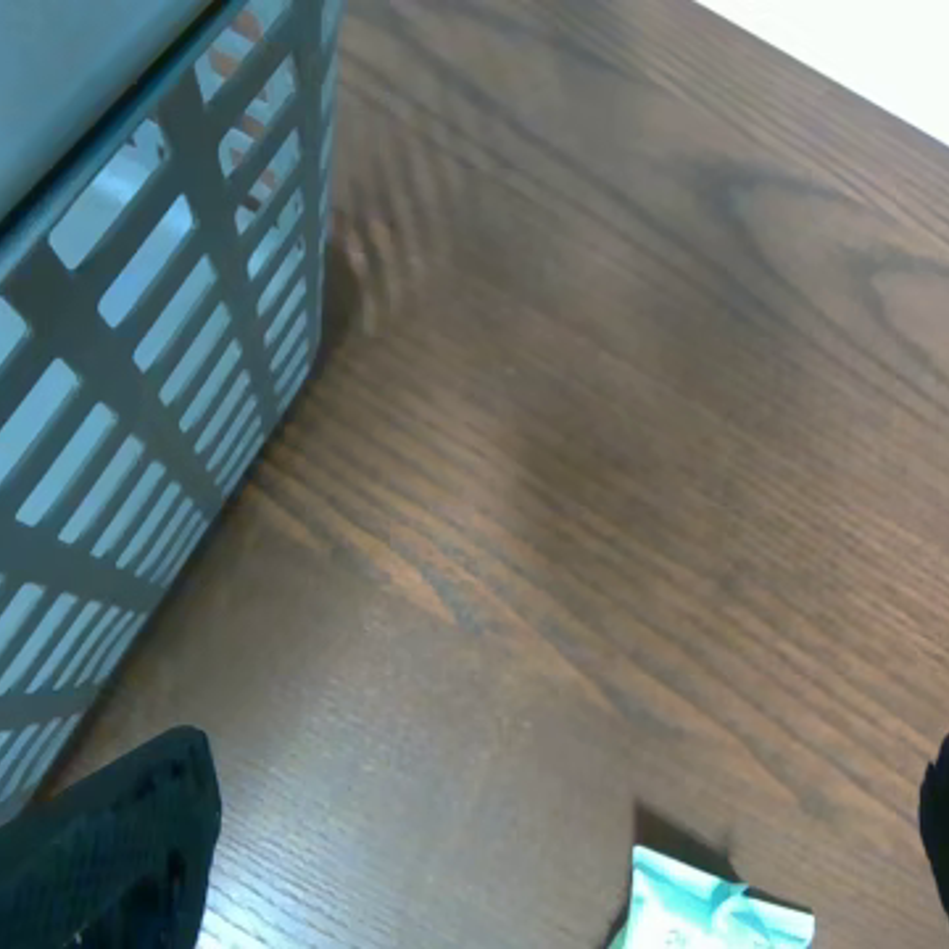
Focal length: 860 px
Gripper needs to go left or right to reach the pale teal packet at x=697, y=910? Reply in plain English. Relative to the gripper, the pale teal packet at x=697, y=910 is on the right.
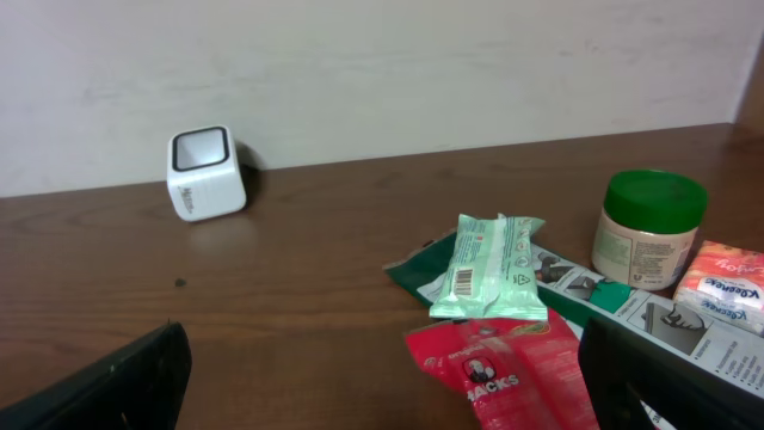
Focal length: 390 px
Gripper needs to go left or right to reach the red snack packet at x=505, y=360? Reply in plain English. Relative to the gripper, the red snack packet at x=505, y=360 is on the right.
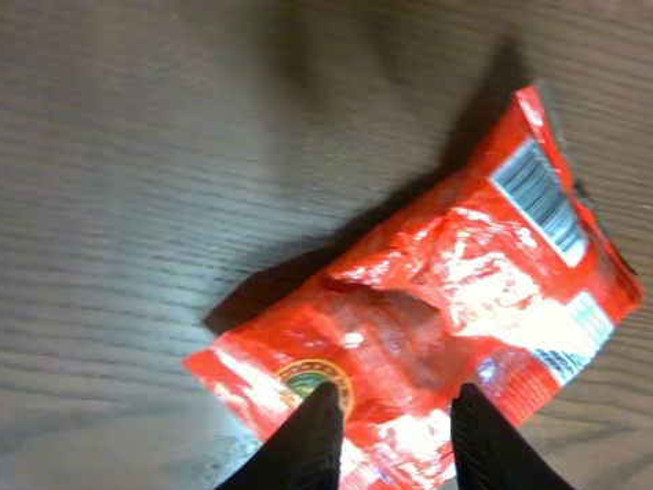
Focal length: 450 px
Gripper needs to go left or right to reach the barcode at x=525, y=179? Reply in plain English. Relative to the gripper, the barcode at x=525, y=179 is on the right.
